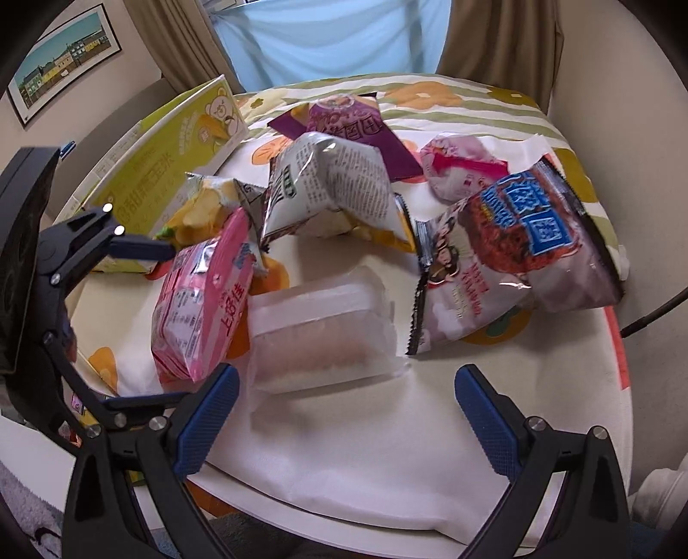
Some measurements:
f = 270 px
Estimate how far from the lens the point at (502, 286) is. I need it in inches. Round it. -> 5 inches
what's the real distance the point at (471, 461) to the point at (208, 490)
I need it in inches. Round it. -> 7 inches
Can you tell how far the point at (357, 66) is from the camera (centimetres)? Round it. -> 107 centimetres
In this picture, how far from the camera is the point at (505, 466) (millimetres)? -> 61 millimetres
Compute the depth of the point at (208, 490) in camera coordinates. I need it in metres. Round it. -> 0.13 metres
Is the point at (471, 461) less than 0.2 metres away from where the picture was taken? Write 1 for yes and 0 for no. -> 1
